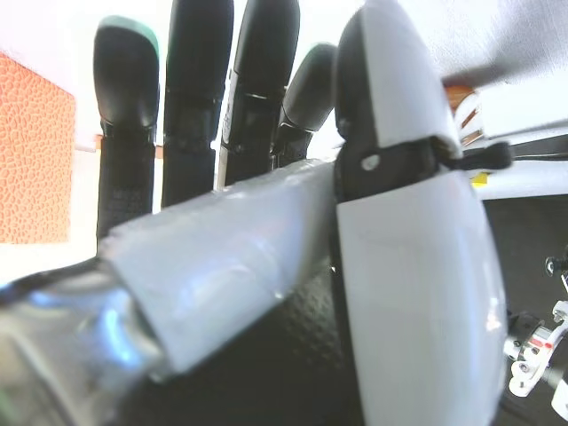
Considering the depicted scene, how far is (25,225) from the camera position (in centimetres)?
15.9

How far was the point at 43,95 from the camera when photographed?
6.65 inches

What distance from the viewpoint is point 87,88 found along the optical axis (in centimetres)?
18.5

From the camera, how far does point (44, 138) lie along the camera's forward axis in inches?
6.78

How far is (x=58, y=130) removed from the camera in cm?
18.1

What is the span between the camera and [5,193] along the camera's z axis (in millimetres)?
148

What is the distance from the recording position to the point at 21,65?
153 millimetres

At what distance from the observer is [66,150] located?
190 millimetres
